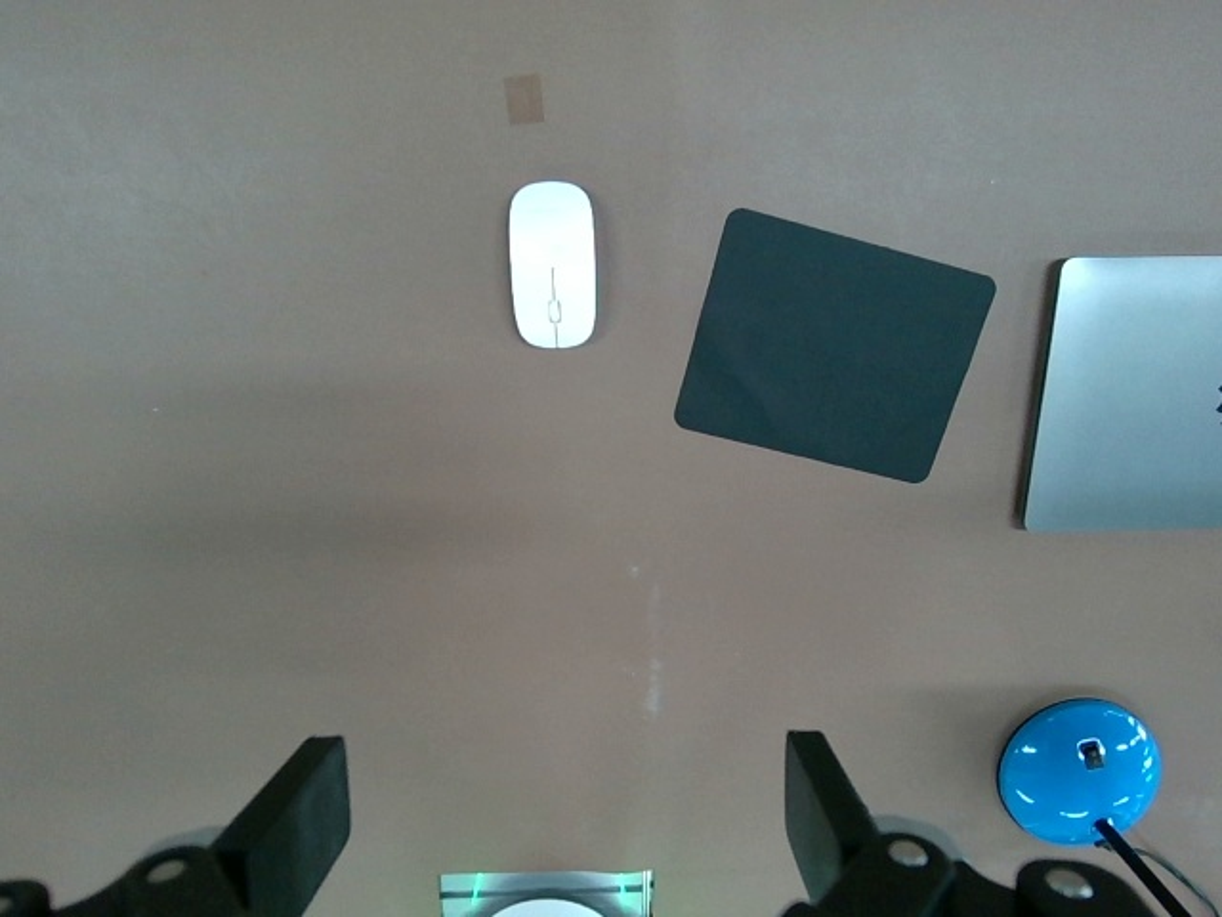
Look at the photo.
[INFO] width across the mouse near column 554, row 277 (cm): 5.9
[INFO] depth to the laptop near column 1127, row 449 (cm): 57.1
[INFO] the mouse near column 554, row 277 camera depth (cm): 52.0
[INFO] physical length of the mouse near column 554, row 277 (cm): 11.3
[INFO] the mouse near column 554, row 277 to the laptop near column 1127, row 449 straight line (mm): 460
